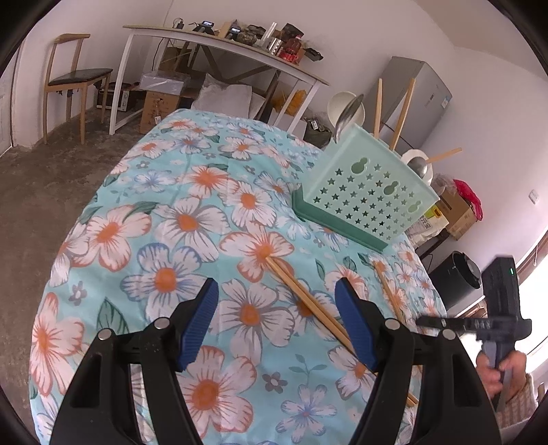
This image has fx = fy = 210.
The table at (164, 219) and the grey fridge at (421, 92): which is further from the camera? Answer: The grey fridge
Need depth of the point at (382, 298) from the camera. Round it. Answer: 23 cm
Please tell me the depth of the mint green utensil holder at (363, 192) as seen from the camera. Round it. Answer: 25 cm
Would you say the point at (152, 232) or the point at (143, 99) is farther from the camera? Answer: The point at (143, 99)
